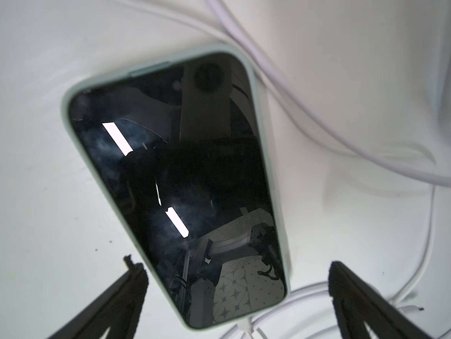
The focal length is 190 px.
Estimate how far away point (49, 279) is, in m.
0.105
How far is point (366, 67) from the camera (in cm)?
9.0
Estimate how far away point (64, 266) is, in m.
0.103
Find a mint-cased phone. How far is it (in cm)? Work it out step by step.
Location: (176, 182)
Edge pixels: (116, 212), (271, 169)
Size in pixels = √((271 - 116)² + (212 - 169)²) = 161 px
Real size ≈ 8.1 cm
Depth = focal length × real size / size in pixels = 190 × 8.1 / 161 = 9.6 cm
